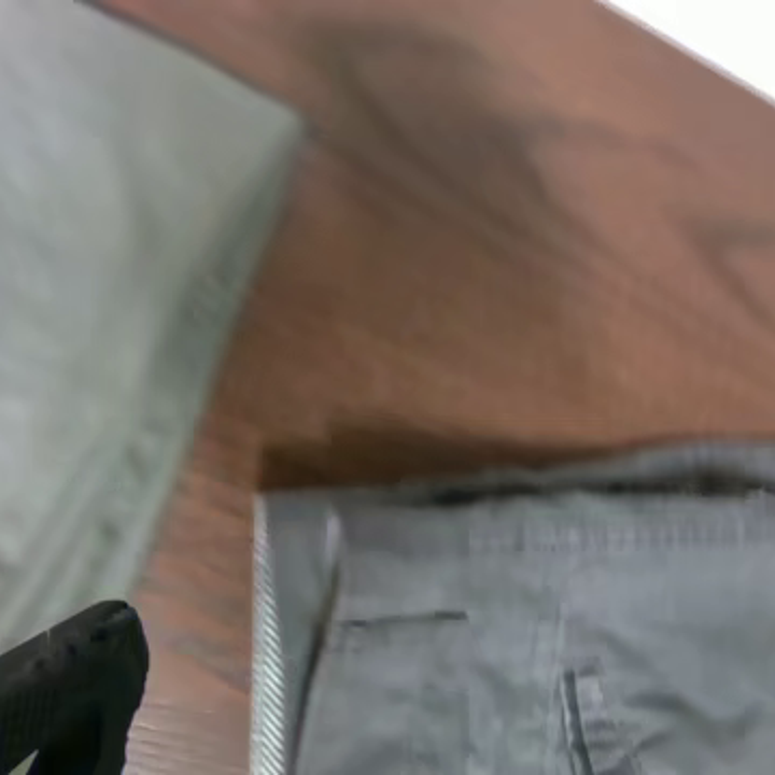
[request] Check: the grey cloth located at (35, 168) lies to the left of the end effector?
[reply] Yes.
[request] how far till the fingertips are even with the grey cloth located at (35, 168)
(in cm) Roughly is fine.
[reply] 15 centimeters.
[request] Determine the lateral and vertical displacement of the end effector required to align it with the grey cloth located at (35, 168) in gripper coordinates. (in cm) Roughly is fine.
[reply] Left by 13 centimeters, up by 4 centimeters.
